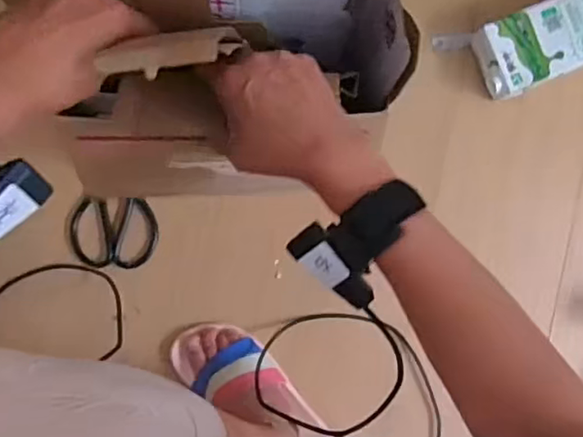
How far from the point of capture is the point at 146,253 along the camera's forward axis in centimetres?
76.3

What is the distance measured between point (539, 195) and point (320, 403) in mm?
403

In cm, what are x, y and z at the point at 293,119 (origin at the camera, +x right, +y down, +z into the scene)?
(0.2, -6.7, 40.8)

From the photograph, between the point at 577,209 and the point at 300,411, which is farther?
the point at 577,209

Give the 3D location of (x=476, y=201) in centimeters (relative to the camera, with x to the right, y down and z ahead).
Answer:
(24.8, -2.2, 77.6)

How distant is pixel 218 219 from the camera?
761 millimetres

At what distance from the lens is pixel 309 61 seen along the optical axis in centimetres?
44.4

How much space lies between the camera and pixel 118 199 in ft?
2.487

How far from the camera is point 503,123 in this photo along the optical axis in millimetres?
786

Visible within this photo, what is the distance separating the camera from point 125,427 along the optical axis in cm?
28.0

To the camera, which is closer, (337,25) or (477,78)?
(337,25)

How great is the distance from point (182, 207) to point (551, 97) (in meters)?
0.513

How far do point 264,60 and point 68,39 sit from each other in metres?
0.126

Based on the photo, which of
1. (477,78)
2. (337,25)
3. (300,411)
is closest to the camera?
(337,25)

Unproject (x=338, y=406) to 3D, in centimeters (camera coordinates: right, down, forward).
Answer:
(6.1, 24.2, 76.0)

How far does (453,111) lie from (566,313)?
317 mm

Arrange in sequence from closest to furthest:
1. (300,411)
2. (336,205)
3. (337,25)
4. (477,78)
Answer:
(336,205) < (337,25) < (300,411) < (477,78)

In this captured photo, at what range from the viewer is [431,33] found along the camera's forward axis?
2.661ft

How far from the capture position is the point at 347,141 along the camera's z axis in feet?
1.374

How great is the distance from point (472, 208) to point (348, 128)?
400 millimetres

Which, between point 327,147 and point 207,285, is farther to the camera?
point 207,285

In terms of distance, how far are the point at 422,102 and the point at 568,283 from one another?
1.045ft

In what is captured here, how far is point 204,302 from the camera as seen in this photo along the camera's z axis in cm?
76.8
